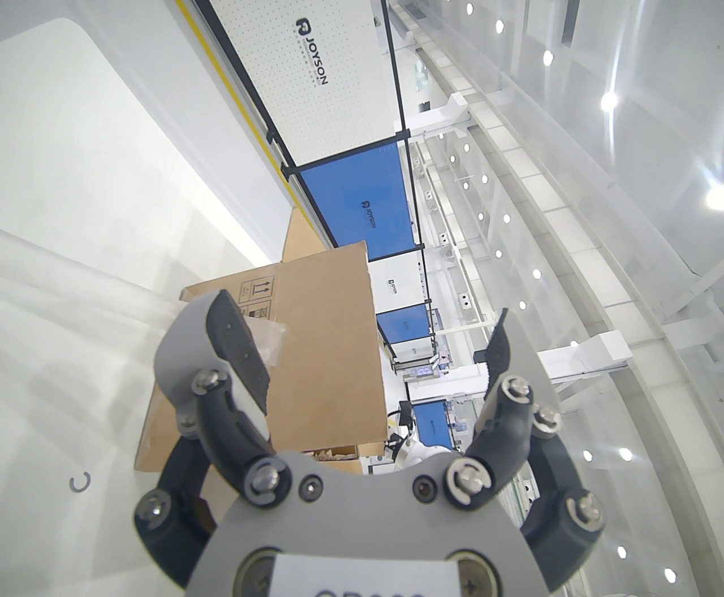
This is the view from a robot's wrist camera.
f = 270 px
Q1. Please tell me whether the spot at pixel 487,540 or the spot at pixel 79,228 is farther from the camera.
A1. the spot at pixel 79,228

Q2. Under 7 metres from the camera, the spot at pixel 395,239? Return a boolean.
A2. true

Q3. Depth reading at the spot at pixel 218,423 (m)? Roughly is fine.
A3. 0.07 metres

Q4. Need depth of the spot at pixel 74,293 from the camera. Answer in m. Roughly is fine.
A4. 0.25 metres

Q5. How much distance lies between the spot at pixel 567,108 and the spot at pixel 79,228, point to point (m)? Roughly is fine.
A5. 6.70 metres

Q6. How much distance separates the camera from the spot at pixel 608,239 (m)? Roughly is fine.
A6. 4.43 metres

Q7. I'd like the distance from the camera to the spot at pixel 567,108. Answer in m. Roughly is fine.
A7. 4.59 metres

